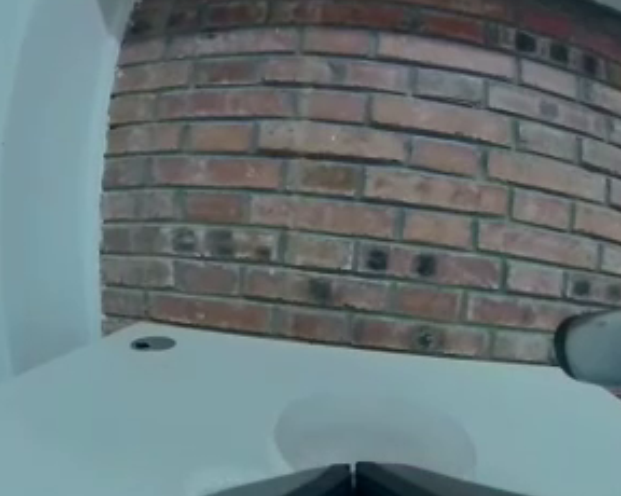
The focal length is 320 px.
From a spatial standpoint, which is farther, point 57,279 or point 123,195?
point 123,195

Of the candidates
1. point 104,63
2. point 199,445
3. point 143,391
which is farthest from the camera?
point 104,63

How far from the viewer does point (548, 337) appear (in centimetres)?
45.6

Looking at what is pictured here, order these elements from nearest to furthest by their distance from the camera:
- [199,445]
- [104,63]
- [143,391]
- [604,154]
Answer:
[199,445], [143,391], [604,154], [104,63]

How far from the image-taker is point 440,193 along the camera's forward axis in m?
0.485

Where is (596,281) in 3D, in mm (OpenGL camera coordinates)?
(492, -37, -445)

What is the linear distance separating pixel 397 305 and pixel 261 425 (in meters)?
0.298

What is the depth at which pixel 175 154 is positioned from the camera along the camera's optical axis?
539 millimetres

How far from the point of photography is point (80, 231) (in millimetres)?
524

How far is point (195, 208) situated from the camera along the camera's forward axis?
534mm

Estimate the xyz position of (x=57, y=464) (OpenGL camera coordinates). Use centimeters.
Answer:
(-19.5, -15.0, -17.7)

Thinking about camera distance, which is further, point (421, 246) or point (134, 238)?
point (134, 238)

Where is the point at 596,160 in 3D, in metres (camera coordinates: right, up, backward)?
(0.480, 0.173, -0.447)

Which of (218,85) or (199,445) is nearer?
(199,445)

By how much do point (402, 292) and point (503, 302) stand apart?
0.171m

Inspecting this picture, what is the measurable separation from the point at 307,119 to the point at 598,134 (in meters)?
0.498

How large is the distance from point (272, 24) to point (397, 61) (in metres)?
0.215

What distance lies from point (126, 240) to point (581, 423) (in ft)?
2.413

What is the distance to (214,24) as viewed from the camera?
53.2 centimetres

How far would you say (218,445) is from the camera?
23.4cm

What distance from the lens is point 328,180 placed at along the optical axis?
0.507 m

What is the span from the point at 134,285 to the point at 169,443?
38.8cm

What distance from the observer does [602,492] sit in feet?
0.518
